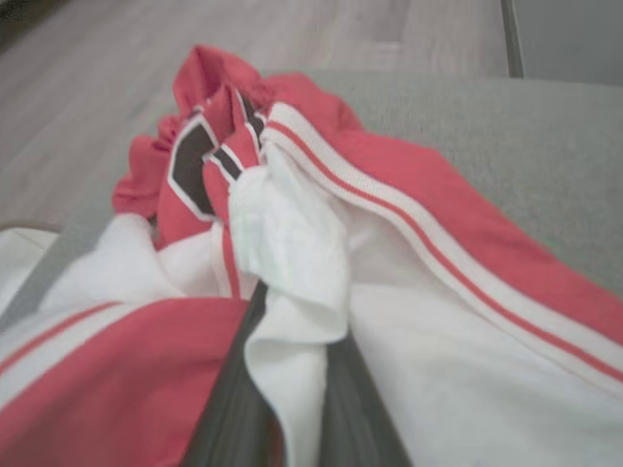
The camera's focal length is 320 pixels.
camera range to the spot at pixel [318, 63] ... 93 centimetres
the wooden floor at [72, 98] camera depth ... 94 centimetres
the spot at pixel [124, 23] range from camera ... 120 centimetres
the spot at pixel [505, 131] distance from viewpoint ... 19 centimetres
